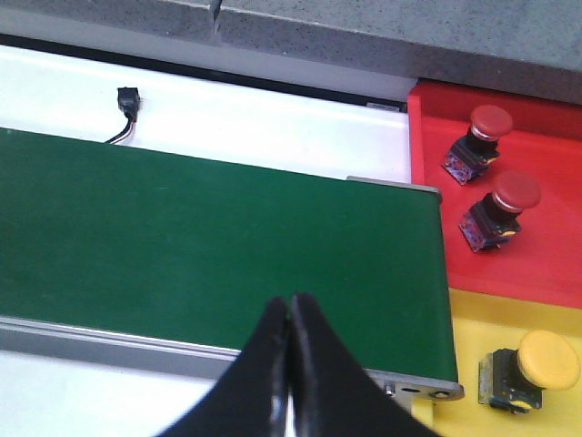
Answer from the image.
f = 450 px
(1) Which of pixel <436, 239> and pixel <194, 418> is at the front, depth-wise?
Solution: pixel <194, 418>
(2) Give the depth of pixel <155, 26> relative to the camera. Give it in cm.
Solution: 46.3 centimetres
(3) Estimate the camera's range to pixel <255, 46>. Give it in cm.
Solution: 46.9 centimetres
